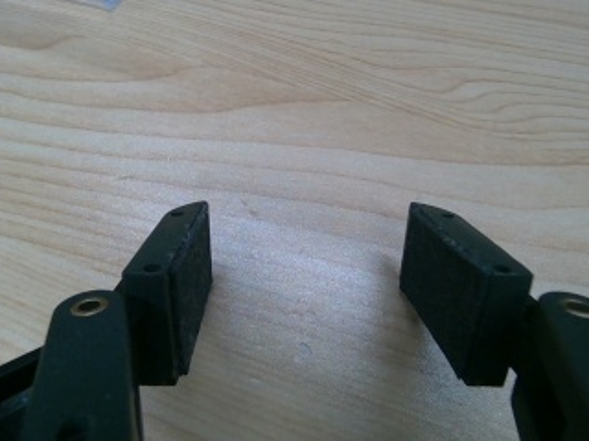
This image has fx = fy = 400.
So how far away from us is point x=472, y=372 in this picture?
7.4 cm

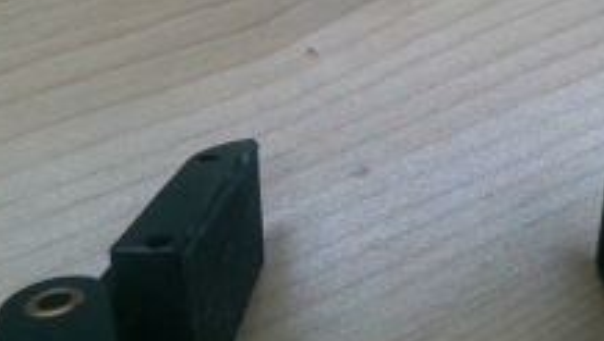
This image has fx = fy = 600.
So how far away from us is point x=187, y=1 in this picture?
18.1 cm

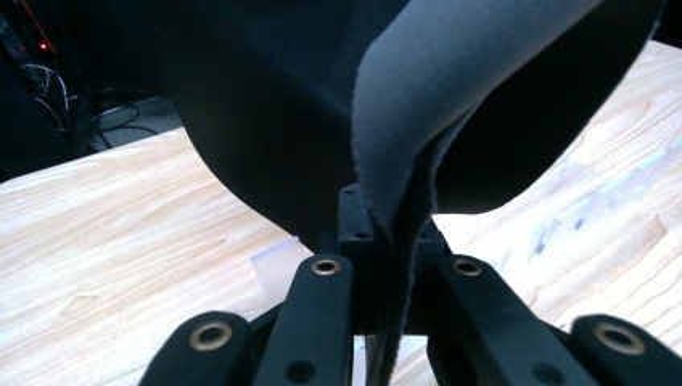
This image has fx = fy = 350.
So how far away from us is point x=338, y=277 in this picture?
7.0 cm

